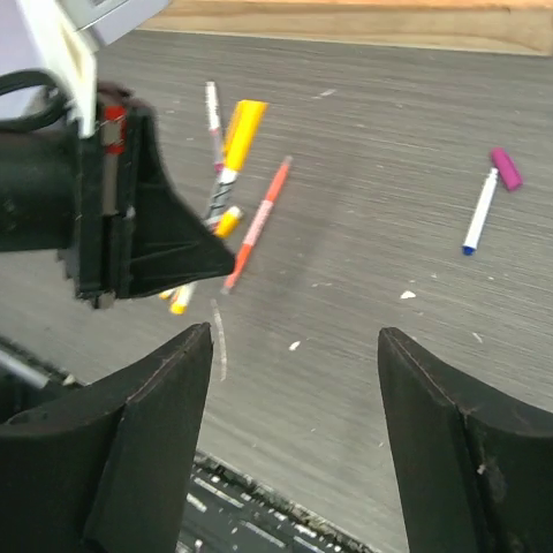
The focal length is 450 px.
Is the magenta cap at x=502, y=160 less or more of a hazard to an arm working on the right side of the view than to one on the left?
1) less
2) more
2) more
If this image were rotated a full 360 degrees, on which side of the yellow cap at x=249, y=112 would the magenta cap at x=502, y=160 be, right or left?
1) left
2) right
2) right
